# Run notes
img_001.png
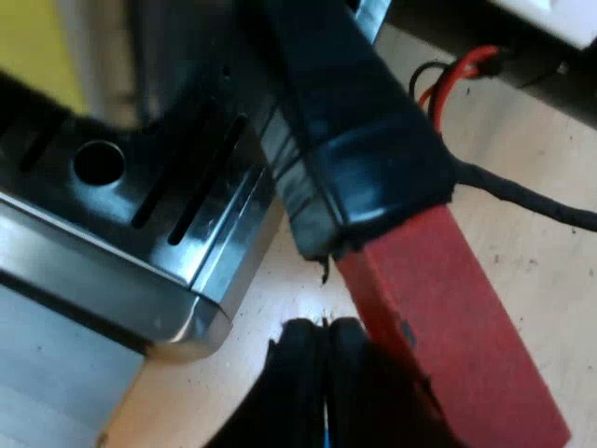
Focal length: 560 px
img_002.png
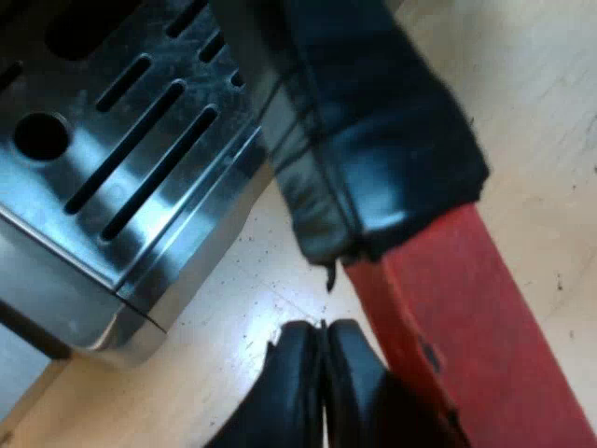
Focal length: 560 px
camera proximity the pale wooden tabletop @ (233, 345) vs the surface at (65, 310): The surface at (65, 310).
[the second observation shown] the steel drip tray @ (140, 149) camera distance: 21 centimetres.
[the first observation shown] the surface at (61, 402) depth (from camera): 21 centimetres.
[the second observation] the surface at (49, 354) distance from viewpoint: 20 centimetres.
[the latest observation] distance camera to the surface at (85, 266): 20 centimetres.
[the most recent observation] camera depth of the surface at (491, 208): 32 centimetres.
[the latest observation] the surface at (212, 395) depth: 25 centimetres.
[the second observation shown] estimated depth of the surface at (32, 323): 21 centimetres.
